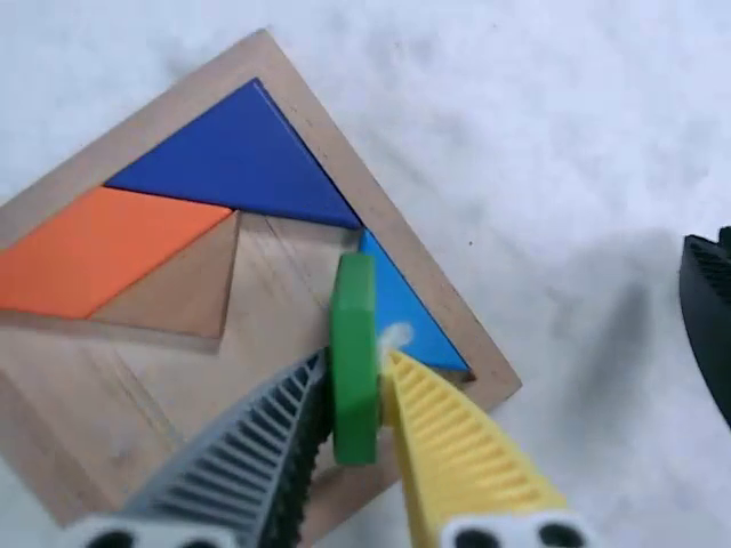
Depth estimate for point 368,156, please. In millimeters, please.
152 millimeters or so.

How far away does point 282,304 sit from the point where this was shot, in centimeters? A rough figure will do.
The camera is 14 centimeters from point 282,304.

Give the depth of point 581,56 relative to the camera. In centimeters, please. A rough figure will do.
16 centimeters.

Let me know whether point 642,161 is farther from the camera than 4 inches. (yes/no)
Yes.

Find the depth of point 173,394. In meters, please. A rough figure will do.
Close to 0.14 meters.

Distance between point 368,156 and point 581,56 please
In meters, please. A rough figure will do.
approx 0.07 meters

